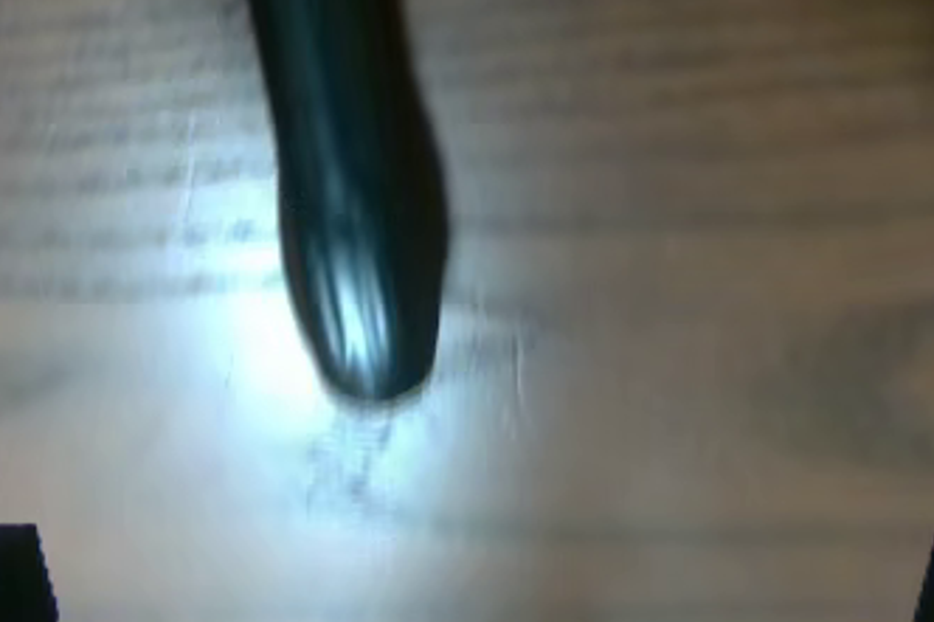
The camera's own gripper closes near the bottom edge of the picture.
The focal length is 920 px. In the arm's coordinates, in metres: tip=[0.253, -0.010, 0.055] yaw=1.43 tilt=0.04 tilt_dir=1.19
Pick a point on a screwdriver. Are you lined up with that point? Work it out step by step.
Screwdriver: at (364, 302)
Where the gripper would land: (464, 297)
Offset right in the image ≈ -0.015 m
Offset up in the image ≈ 0.009 m
Image right, in the arm's axes = (cos(yaw), sin(yaw)) = (cos(1.43), sin(1.43)) = (0.140, 0.990)
Image up, in the arm's axes = (-sin(yaw), cos(yaw)) = (-0.990, 0.140)
Move = offset right × image right + offset up × image up = -0.015 × (0.140, 0.990) + 0.009 × (-0.990, 0.140) = (-0.011, -0.014) m
Goal = tip + move = (0.253, -0.010) + (-0.011, -0.014) = (0.242, -0.024) m
Distance to move = √((-0.011)² + (-0.014)²) = 0.018 m
Lined up (within 0.02 m)? 0.018 < 0.02, so yes
